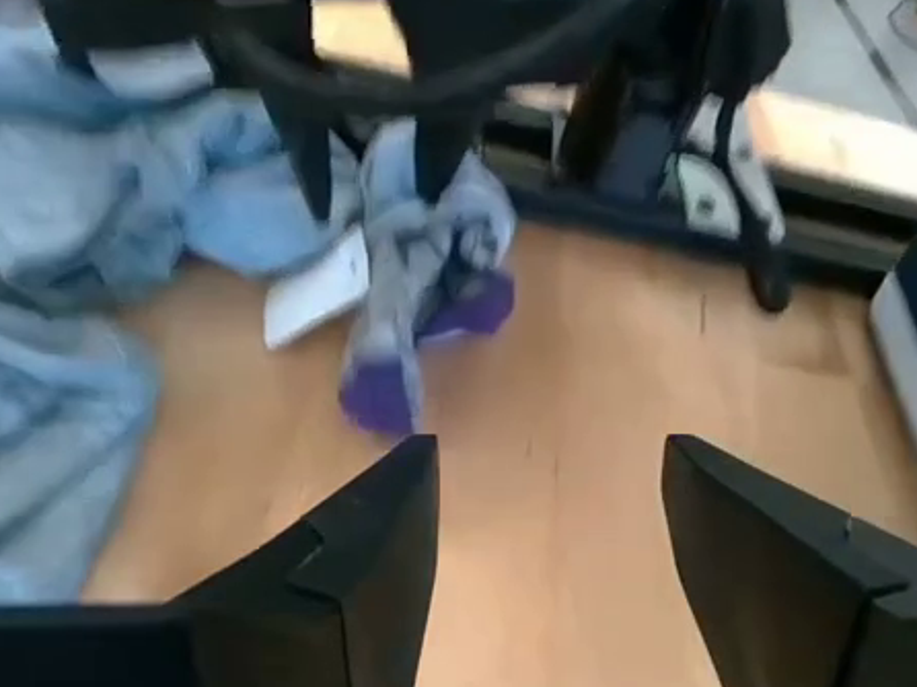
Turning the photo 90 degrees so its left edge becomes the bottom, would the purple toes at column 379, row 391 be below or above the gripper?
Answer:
below
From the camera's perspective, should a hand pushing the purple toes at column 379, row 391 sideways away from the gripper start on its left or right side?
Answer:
right
